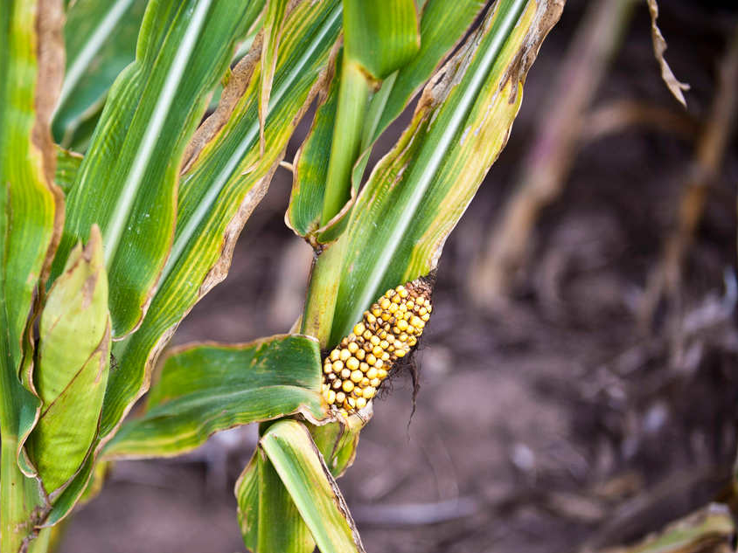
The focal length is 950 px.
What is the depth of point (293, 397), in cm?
47.8
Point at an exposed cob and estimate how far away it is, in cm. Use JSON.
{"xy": [375, 347], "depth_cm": 47.2}
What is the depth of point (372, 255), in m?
0.50
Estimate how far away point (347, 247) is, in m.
0.49
